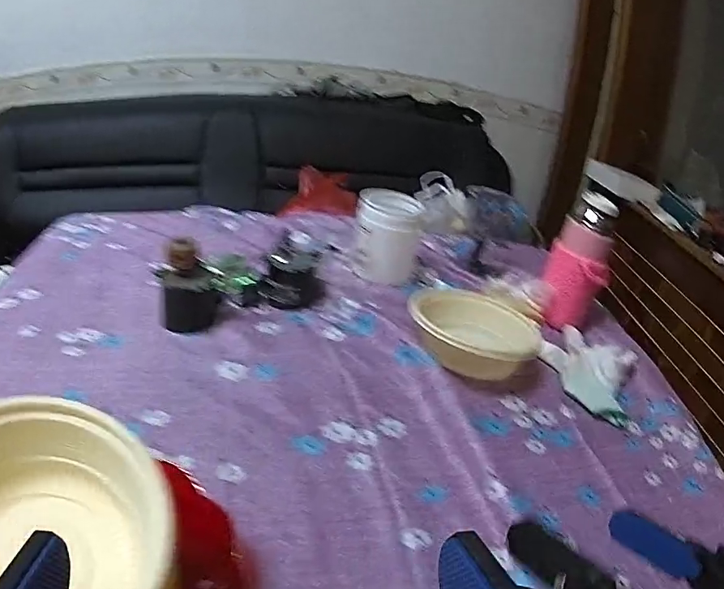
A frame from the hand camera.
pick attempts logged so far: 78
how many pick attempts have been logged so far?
78 pick attempts have been logged so far.
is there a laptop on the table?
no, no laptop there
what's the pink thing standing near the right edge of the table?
It's a pink bottle with a shiny metallic top.
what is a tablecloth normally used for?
covering and protecting a table
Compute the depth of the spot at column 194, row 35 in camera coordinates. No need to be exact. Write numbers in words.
one hundred fifty-four centimetres
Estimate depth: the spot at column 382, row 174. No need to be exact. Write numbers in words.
one hundred sixty-five centimetres
